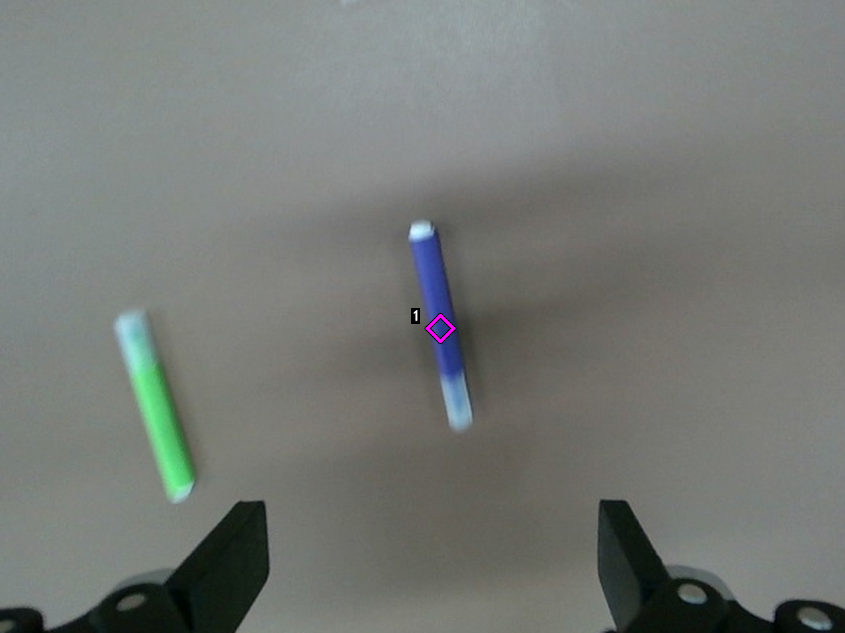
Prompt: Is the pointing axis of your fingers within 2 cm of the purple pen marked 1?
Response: No.

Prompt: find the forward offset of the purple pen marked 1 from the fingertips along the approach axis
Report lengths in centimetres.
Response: 18.0 cm.

